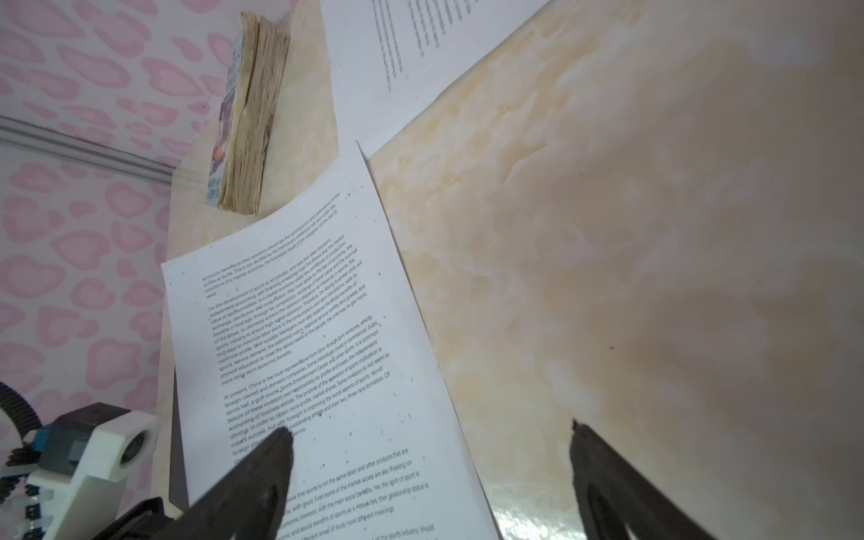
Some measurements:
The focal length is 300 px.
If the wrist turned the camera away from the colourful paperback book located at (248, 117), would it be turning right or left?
right
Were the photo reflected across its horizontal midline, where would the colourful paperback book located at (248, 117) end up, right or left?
left
